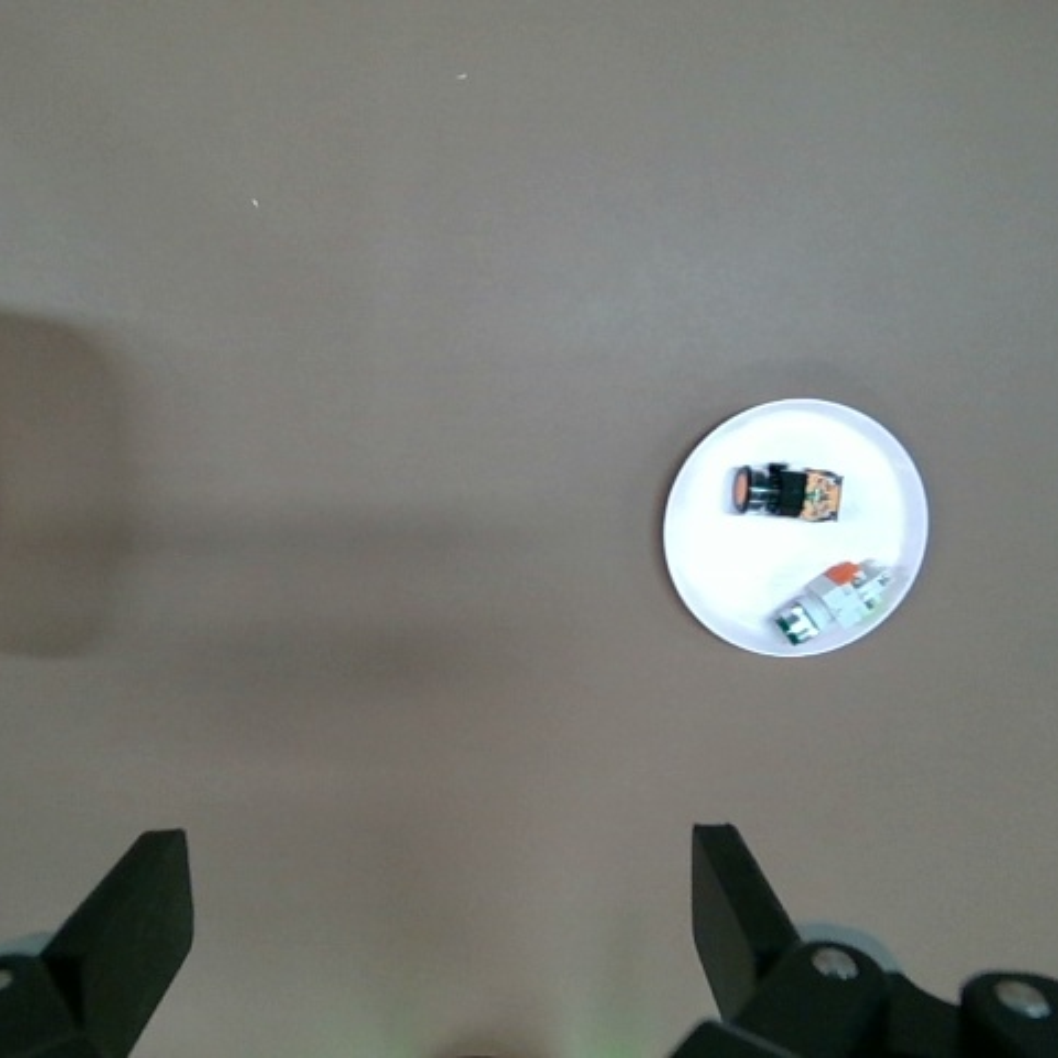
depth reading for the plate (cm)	62.1
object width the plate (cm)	18.7
